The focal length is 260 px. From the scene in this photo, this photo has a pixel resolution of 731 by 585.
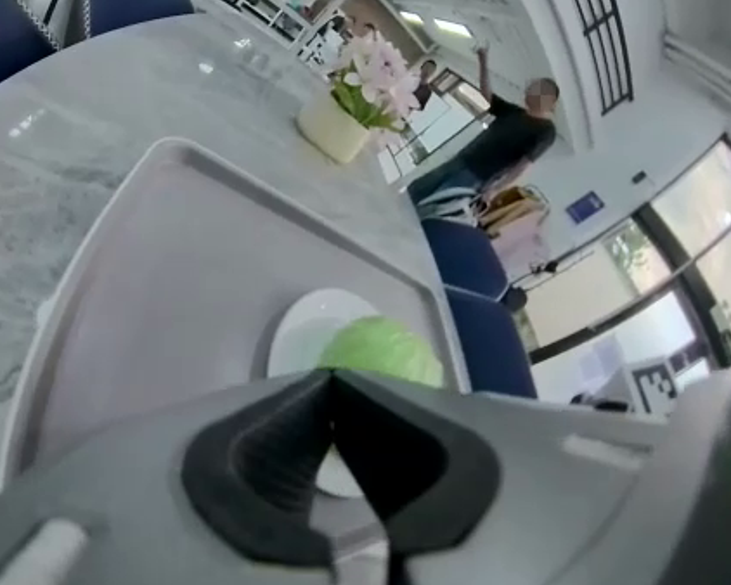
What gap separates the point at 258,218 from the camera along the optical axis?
0.210m

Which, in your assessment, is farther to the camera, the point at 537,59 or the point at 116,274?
the point at 537,59

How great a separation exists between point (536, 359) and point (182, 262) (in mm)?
4290

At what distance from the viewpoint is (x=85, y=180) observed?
0.106 metres

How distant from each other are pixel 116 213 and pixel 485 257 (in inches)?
42.36

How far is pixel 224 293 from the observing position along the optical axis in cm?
16.3

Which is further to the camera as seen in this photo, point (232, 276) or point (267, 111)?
point (267, 111)

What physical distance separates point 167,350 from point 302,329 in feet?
0.342

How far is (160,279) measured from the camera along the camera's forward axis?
5.07 inches

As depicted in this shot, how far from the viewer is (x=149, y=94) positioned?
0.163 m

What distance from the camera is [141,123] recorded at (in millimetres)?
150

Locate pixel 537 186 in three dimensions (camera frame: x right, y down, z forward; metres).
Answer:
(2.662, -1.486, 3.482)

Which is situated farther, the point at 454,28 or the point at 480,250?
the point at 454,28

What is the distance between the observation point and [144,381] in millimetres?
107

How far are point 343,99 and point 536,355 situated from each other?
13.614ft

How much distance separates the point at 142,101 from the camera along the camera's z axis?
155 mm

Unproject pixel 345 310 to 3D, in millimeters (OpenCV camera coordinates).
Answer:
(-19, 18, 259)
